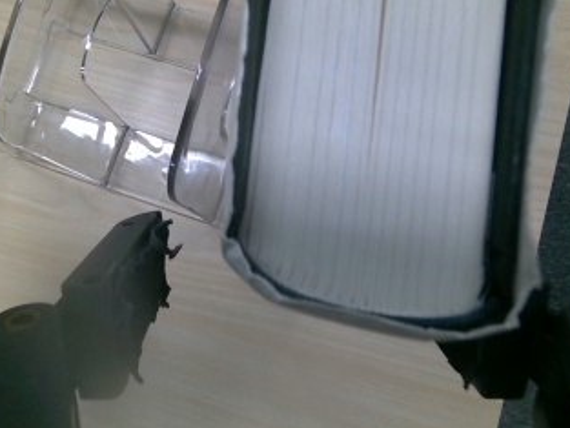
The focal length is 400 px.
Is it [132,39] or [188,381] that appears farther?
[132,39]

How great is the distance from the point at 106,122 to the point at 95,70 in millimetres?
41

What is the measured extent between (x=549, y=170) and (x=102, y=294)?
293 mm

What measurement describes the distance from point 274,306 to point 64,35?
0.249 m

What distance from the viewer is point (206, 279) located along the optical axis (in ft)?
0.865

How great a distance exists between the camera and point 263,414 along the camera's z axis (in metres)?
0.256

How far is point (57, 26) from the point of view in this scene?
279 millimetres

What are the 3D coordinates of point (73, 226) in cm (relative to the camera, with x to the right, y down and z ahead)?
(-14.9, 0.9, 26.7)

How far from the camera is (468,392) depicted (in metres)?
0.258

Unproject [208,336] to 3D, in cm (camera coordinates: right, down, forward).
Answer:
(-5.1, 8.2, 26.1)

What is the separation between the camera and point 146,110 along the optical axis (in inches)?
10.80

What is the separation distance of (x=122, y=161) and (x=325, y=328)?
0.180m

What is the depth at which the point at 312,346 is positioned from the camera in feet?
0.854

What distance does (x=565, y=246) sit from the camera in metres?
0.951

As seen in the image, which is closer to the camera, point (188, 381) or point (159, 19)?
point (188, 381)

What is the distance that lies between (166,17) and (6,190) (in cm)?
17.1

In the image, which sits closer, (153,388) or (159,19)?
(153,388)

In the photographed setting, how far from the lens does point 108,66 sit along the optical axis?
0.909ft

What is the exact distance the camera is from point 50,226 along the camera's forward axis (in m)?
0.267

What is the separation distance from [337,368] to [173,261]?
5.08 inches

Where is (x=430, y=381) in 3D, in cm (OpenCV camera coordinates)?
(9.2, 10.6, 25.9)
